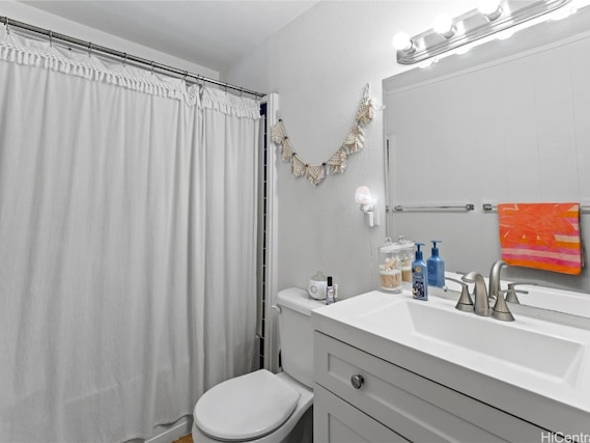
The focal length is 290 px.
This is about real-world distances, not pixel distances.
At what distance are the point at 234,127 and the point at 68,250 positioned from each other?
1.14 metres

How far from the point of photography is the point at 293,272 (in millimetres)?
1814

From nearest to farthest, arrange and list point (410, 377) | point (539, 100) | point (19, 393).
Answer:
1. point (410, 377)
2. point (539, 100)
3. point (19, 393)

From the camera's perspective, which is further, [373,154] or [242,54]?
[242,54]

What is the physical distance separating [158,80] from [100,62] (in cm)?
27

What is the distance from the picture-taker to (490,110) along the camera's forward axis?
40.8 inches

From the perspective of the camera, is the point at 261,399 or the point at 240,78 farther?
the point at 240,78

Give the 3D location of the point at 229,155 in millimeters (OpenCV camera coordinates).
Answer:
(-417, -426, 1847)

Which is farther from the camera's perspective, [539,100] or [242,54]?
[242,54]

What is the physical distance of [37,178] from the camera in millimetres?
1292

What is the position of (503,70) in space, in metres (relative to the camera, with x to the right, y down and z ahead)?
(0.73, -0.53, 1.01)

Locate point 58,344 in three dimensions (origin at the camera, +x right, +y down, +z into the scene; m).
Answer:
(-1.08, 0.56, 1.31)

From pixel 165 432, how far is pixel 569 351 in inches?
72.6

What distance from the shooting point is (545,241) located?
919 millimetres

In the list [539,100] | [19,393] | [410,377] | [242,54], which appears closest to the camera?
[410,377]

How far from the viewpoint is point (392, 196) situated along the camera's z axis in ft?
4.31

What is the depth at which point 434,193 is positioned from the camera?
1186 mm

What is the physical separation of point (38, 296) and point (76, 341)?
0.90 ft

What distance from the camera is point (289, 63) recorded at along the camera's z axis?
1.82 metres

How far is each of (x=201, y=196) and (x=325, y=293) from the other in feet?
2.99

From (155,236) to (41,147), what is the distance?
621 millimetres

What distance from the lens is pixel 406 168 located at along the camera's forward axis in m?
1.27

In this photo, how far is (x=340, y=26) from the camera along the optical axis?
1.52 meters
